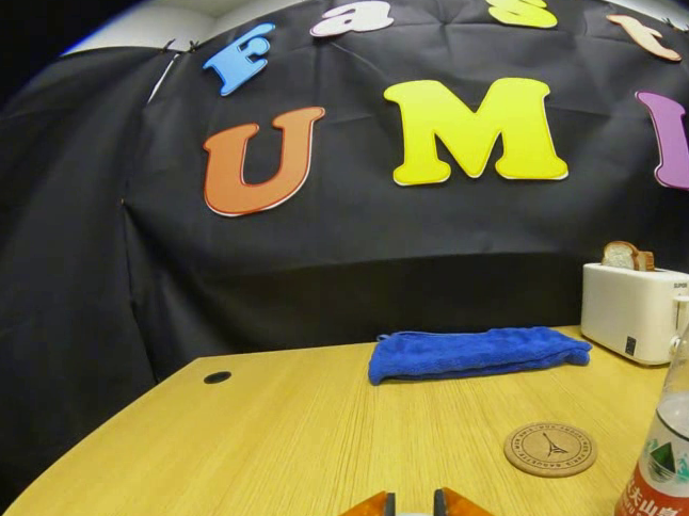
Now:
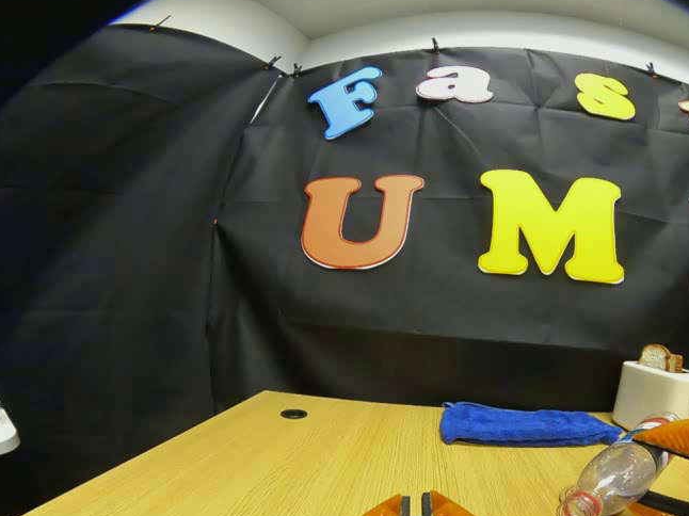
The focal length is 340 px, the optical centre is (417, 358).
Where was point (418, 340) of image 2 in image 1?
[339, 273]
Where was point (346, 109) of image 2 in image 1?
[240, 65]
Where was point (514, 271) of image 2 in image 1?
[436, 179]
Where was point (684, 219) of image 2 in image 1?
[630, 112]
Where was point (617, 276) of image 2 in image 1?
[559, 171]
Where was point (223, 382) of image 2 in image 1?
[160, 357]
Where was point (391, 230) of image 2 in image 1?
[294, 163]
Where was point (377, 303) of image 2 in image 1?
[288, 241]
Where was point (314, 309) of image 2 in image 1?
[228, 263]
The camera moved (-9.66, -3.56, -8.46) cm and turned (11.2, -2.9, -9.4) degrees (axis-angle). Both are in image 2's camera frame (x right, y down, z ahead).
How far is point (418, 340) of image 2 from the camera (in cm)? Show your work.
In image 1: (339, 273)
Lens distortion: too large to triangulate
Depth by eye ≈ 74.0 cm
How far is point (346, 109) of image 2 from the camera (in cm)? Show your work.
In image 1: (240, 65)
Lens distortion: too large to triangulate
Depth by eye ≈ 74.2 cm
